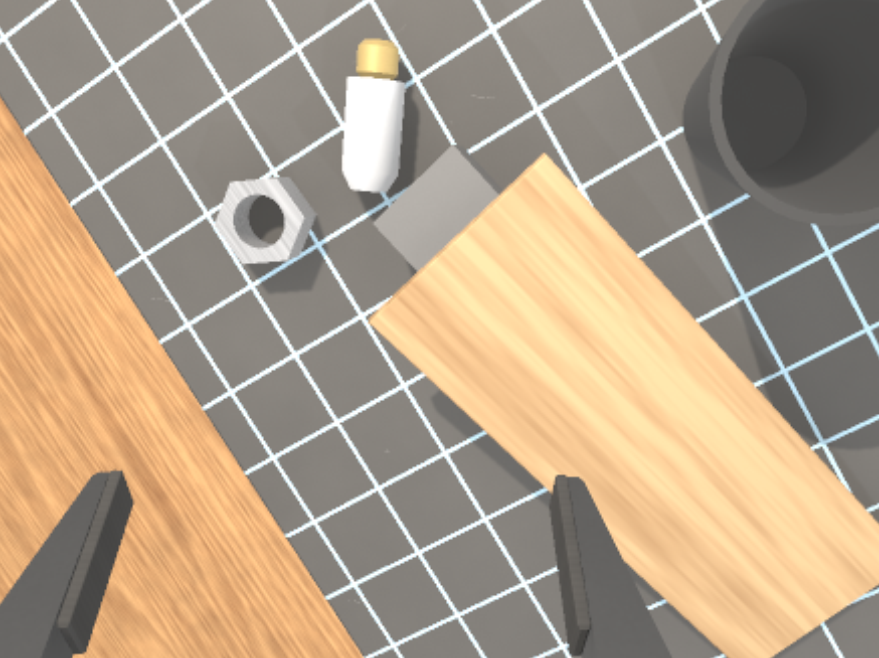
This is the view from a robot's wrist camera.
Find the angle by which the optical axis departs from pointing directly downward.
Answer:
roughly 14°
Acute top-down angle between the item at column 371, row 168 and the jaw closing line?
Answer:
roughly 86°
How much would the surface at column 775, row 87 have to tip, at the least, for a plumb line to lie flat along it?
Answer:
roughly 90°
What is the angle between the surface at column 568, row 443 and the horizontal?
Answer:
roughly 12°
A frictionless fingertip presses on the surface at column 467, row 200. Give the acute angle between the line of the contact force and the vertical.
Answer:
roughly 0°
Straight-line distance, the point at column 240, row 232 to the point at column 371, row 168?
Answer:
roughly 0.061 meters
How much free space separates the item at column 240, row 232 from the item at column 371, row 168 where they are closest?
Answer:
roughly 0.020 meters
